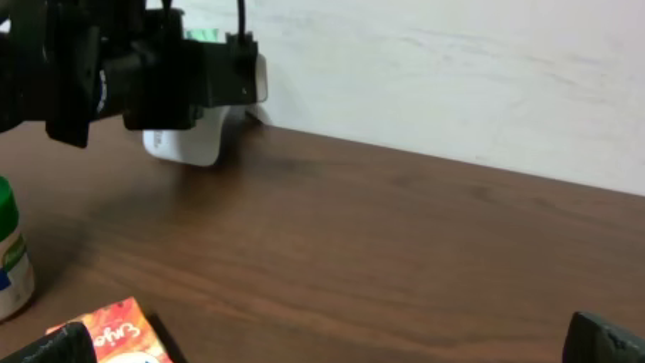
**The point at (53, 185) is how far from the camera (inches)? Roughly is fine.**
17 in, roughly.

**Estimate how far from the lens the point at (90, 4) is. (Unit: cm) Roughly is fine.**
It's roughly 28 cm from the lens.

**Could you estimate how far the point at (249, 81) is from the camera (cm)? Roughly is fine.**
It's roughly 39 cm from the lens.

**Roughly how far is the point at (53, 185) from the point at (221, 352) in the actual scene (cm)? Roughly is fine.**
I'd say 27 cm.

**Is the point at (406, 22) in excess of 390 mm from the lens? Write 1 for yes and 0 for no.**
1

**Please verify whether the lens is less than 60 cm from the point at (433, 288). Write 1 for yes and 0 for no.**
1

